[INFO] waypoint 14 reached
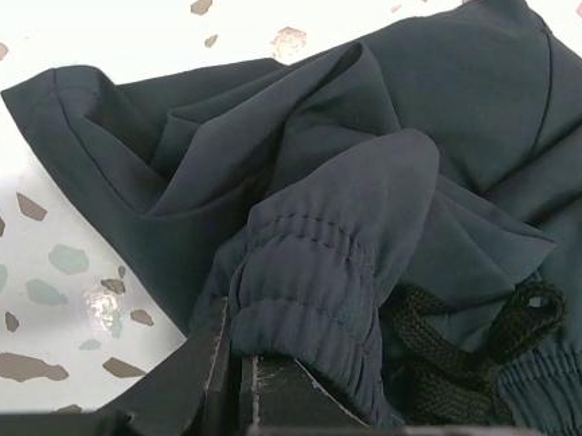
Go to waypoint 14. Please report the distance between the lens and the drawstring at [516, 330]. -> 201 millimetres, roughly.
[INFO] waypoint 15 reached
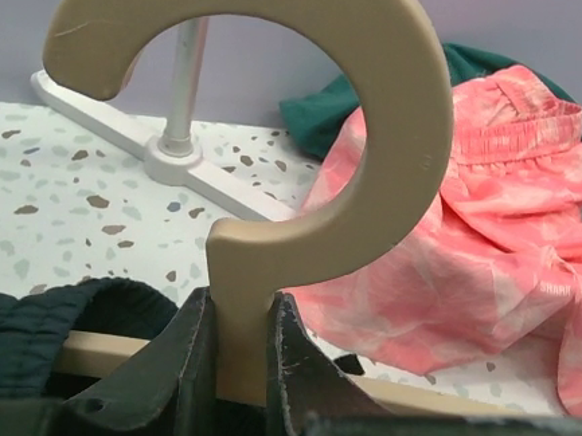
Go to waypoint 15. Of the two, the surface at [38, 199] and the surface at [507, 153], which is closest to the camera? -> The surface at [38, 199] is nearer the lens.
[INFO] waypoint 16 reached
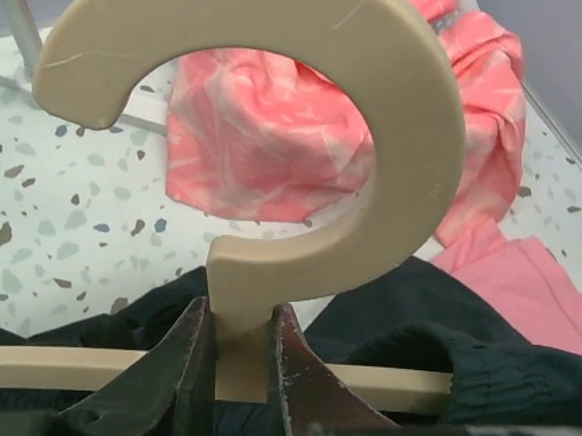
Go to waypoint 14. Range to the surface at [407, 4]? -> Roughly 217 millimetres from the viewpoint.
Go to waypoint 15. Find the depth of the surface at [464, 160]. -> I'd say 576 millimetres.
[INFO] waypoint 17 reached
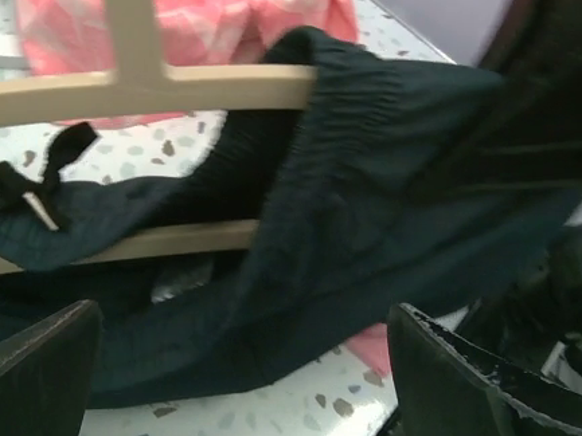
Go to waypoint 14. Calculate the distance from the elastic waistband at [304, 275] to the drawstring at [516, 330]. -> 119 millimetres
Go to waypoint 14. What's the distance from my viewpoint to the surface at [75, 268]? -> Approximately 211 millimetres.
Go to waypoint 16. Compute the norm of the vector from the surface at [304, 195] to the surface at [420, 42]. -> ~446 millimetres
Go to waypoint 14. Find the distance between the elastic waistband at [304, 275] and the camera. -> It's roughly 120 millimetres from the lens.
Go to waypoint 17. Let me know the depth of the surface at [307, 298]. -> 291 millimetres or so.
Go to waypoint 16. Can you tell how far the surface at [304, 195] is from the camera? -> It's about 528 millimetres away.
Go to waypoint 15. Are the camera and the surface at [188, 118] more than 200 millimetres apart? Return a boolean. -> True
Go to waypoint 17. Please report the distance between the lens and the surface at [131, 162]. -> The surface at [131, 162] sits about 526 millimetres away.
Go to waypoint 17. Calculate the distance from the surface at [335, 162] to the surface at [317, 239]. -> Close to 51 millimetres.
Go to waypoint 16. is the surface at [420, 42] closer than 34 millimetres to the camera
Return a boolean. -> False
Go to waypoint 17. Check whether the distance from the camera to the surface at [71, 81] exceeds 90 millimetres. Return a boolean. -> True
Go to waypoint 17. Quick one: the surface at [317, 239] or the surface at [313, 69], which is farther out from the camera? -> The surface at [317, 239].
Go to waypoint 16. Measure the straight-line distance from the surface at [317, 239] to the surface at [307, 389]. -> Around 38 millimetres, point to point.
